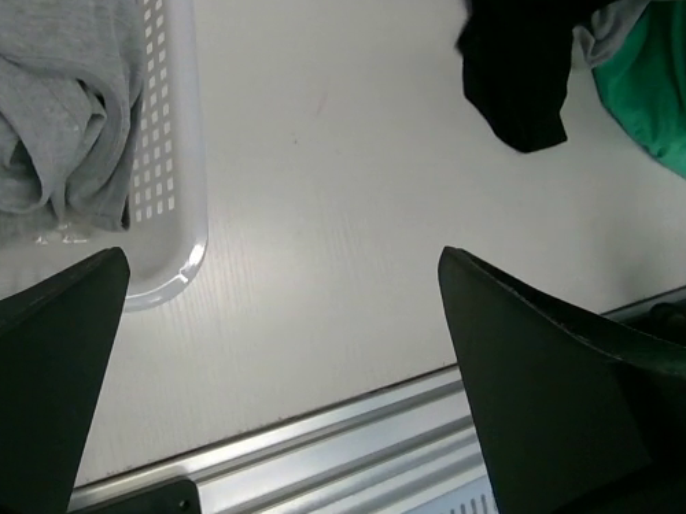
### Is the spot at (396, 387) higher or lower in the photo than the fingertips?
lower

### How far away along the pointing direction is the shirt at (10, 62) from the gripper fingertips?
~5.3 in

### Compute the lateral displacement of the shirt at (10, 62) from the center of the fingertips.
5.3 in to the left

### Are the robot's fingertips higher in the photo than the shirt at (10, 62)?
no

